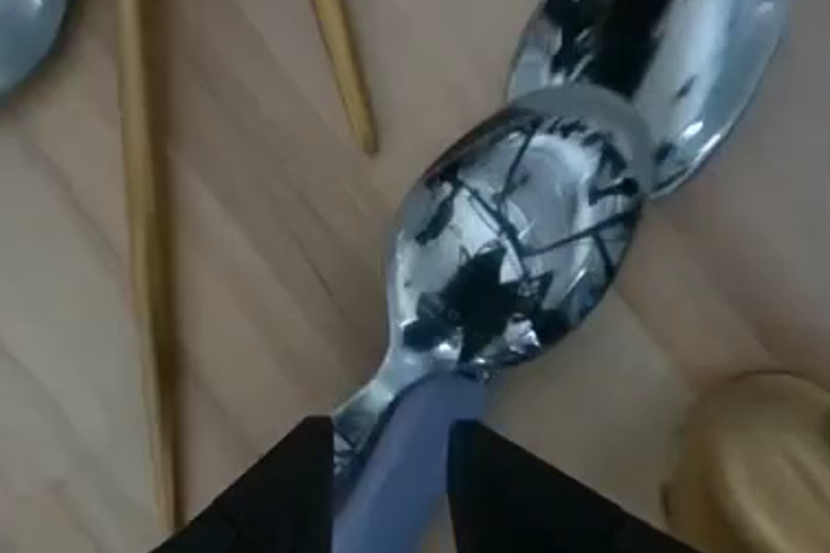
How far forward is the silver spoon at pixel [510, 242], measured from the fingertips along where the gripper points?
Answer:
6mm
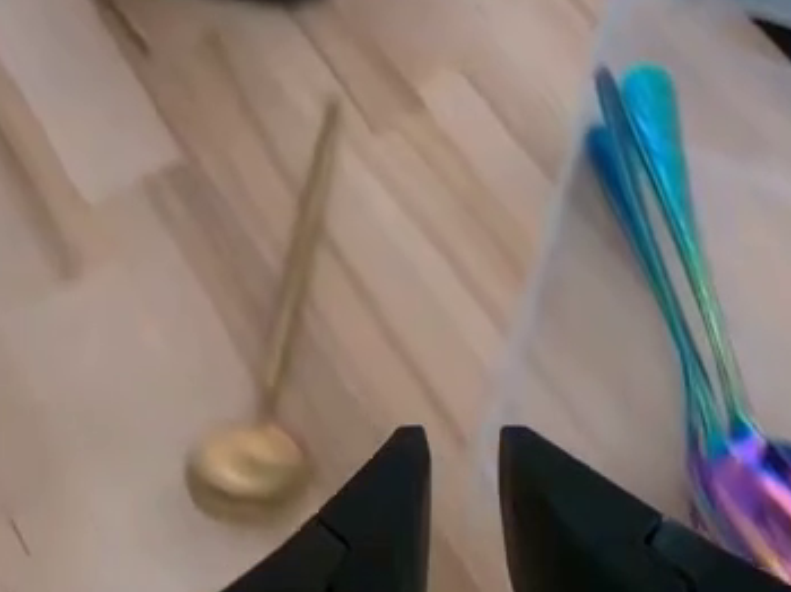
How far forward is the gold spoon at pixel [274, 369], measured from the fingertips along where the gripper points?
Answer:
145mm
